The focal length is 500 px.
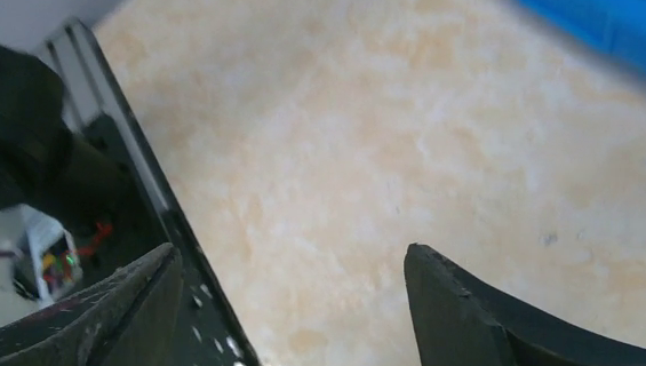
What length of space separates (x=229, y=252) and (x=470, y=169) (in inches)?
6.48

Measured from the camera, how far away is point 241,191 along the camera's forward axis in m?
0.35

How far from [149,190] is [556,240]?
0.29 m

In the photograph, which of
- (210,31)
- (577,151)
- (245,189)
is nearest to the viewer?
(577,151)

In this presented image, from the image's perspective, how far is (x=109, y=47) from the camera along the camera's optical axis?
1.749ft

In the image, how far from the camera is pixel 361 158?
325 mm

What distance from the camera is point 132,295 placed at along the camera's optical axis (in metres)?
0.10

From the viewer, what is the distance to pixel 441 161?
300mm

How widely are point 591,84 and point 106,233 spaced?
13.67 inches

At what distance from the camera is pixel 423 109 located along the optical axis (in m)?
0.32

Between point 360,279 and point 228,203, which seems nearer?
point 360,279

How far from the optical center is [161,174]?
0.40 metres

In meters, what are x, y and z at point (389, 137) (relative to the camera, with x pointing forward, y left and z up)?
(0.324, -0.043, 0.029)

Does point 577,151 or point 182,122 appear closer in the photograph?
point 577,151

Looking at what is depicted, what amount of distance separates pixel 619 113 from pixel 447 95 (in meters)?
0.10

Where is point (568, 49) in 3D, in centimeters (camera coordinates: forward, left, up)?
(29.9, -14.7, 8.0)

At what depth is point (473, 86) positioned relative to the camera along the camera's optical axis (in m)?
0.32

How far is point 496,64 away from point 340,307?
180mm

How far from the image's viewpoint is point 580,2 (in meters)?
0.26

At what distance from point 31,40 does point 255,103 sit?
37.6 centimetres

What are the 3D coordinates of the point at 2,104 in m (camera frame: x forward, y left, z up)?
(0.291, 0.194, 0.047)

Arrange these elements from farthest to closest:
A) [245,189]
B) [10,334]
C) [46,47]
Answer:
[46,47] → [245,189] → [10,334]

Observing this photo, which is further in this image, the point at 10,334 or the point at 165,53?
the point at 165,53
